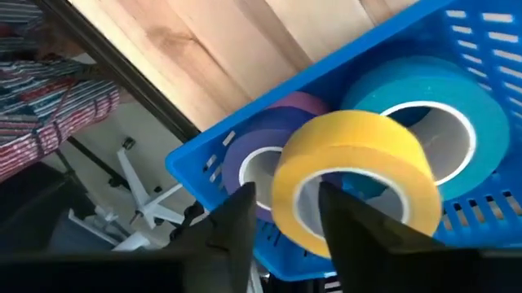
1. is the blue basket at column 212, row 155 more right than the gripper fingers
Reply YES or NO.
NO
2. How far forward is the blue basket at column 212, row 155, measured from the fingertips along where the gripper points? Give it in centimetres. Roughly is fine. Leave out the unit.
6
